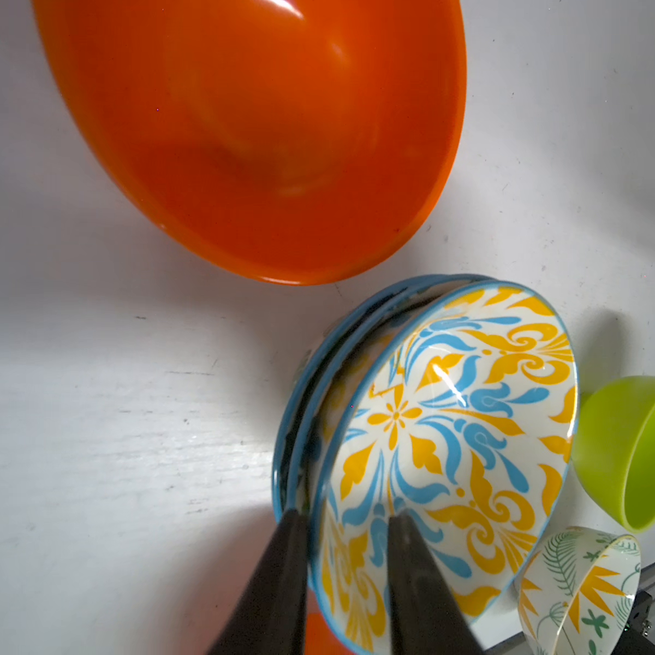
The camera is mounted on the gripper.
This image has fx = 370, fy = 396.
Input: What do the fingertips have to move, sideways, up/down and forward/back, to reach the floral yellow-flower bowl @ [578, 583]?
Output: right: 15.6 centimetres; down: 17.7 centimetres; forward: 8.6 centimetres
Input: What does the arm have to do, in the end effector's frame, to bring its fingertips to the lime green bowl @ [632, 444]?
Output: right: 18.3 centimetres; down: 8.8 centimetres; forward: 11.7 centimetres
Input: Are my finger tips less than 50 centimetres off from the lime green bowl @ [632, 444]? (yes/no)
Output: yes
